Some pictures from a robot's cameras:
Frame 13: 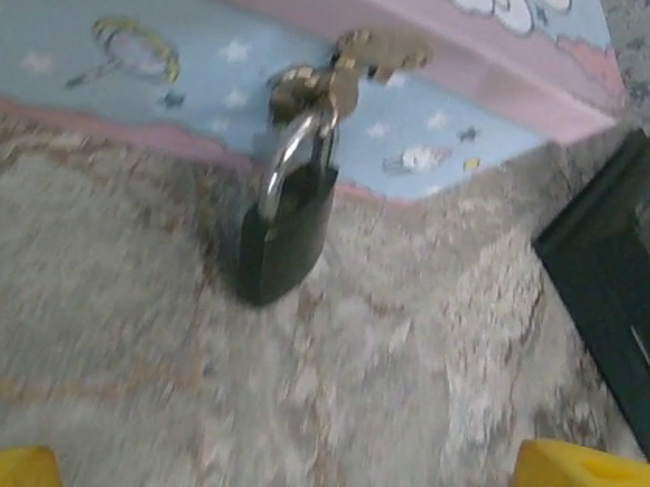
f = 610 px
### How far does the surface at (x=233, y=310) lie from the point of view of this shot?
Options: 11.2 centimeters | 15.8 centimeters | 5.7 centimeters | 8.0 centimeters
15.8 centimeters

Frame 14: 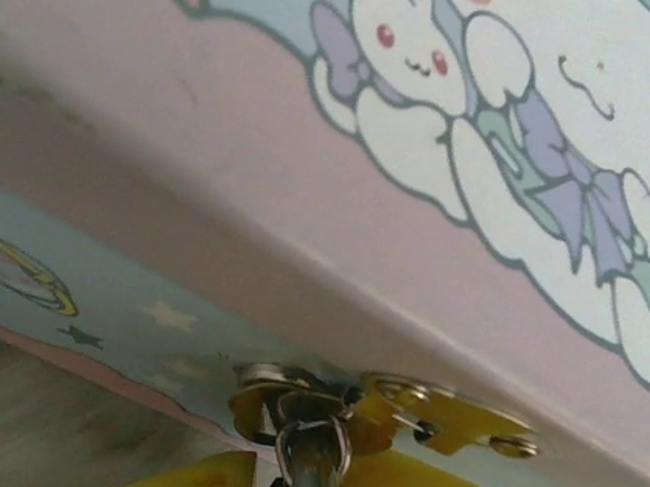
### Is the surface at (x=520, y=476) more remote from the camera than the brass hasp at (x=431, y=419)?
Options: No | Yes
Yes

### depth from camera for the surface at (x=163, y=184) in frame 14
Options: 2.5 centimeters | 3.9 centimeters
3.9 centimeters

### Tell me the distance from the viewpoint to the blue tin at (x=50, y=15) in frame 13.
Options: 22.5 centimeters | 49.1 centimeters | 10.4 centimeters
10.4 centimeters

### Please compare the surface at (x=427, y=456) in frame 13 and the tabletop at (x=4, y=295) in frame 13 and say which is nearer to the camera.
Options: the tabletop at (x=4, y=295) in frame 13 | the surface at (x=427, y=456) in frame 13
the tabletop at (x=4, y=295) in frame 13

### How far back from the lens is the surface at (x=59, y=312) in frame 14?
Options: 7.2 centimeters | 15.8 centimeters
7.2 centimeters

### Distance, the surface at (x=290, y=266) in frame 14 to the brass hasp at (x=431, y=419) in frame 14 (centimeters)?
2.9 centimeters.

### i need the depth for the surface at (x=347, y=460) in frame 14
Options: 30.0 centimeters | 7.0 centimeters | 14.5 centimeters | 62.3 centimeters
7.0 centimeters

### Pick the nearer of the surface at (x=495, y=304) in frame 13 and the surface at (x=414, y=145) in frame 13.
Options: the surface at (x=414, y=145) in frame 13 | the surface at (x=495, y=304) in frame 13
the surface at (x=414, y=145) in frame 13

